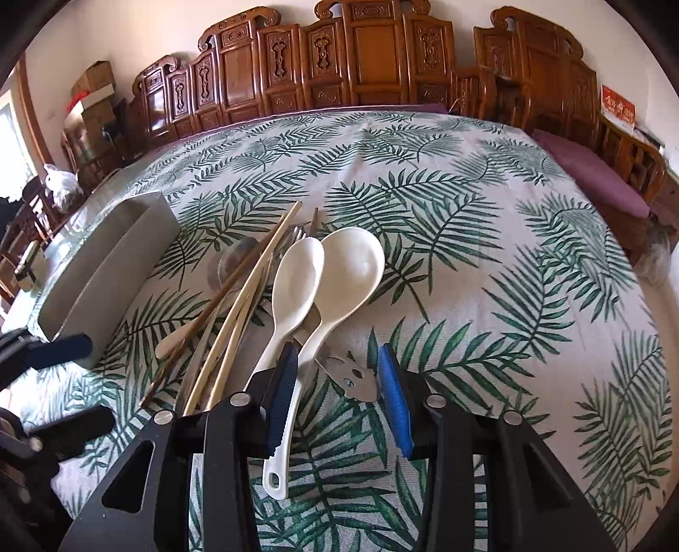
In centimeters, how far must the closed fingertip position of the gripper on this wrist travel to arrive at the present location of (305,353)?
2.7

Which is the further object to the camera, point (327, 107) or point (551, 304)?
point (327, 107)

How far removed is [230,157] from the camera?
0.400 m

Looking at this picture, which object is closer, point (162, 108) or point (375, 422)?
point (375, 422)

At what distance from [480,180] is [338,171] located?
171 millimetres

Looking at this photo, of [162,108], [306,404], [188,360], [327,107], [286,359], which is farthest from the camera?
[162,108]

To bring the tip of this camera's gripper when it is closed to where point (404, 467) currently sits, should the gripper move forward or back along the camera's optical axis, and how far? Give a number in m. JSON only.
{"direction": "back", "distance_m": 0.025}

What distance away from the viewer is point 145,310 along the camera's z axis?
0.628ft

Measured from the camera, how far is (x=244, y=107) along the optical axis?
1.057 m

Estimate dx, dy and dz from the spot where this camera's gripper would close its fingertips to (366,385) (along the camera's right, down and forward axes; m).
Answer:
(0.014, 0.017, 0.005)

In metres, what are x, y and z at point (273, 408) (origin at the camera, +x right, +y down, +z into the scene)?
(-0.021, 0.039, 0.077)

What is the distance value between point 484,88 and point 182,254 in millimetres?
706

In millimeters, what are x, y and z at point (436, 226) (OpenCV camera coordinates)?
(86, -52, 211)

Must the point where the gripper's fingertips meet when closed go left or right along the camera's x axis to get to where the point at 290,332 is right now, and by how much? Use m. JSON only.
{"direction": "left", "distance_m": 0.030}

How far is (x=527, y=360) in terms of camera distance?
12.7cm

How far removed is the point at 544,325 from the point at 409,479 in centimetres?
13.3

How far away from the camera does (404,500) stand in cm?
9.2

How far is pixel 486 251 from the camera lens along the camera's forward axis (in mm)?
187

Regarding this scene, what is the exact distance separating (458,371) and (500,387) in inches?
1.13

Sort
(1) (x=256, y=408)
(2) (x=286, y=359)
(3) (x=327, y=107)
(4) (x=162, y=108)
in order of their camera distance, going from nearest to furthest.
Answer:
(1) (x=256, y=408), (2) (x=286, y=359), (3) (x=327, y=107), (4) (x=162, y=108)

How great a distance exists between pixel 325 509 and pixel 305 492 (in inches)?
0.54

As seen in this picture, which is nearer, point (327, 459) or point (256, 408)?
point (256, 408)

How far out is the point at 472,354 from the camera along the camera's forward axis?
137 millimetres

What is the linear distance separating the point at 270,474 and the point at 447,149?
41.2 cm

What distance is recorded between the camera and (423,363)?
0.139 meters

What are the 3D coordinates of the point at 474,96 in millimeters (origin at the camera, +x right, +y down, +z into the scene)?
(393, -547, 525)

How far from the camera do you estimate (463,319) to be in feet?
0.500
